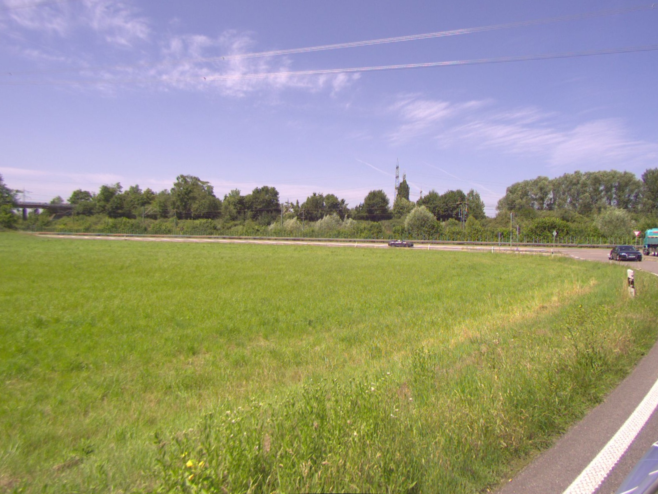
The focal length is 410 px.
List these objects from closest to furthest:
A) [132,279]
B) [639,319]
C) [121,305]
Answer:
1. [639,319]
2. [121,305]
3. [132,279]

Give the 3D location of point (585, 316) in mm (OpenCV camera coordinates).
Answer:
(5528, 1447, 8681)

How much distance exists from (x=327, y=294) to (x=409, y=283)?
5.36 m

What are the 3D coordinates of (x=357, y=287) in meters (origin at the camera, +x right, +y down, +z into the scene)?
(1.27, 1.74, 18.12)

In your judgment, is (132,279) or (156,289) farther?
(132,279)

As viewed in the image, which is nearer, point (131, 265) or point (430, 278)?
point (430, 278)

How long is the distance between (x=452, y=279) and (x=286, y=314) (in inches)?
507

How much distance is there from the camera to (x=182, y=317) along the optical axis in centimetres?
1179

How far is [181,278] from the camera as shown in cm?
2141

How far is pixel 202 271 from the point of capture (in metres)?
23.8

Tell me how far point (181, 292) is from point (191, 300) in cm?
211

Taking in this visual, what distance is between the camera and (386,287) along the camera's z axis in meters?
18.3

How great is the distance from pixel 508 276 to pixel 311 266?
12.4 meters

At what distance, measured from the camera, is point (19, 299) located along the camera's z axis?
45.9 feet

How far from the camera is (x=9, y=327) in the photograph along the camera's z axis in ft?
33.8

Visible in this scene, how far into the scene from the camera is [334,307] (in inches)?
539

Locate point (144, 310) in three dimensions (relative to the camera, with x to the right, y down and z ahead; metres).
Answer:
(-5.53, 1.82, 12.40)

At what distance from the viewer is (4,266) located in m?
24.8

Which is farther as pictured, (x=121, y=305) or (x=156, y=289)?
(x=156, y=289)

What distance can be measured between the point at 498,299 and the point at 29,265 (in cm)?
2668

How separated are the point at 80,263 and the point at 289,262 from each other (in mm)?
14255

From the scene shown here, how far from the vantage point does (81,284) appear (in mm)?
17622

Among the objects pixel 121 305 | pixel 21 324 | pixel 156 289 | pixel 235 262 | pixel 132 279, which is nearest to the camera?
pixel 21 324
